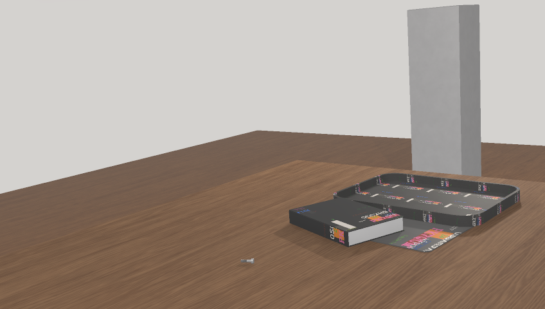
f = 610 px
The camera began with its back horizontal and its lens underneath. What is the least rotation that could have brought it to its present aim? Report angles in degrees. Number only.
79
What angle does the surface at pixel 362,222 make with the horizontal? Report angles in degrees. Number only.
0
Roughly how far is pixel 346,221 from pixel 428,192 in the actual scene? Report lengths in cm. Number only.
29
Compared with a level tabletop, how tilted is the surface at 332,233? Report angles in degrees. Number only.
90
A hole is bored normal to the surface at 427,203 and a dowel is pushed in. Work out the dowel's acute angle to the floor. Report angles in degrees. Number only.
90
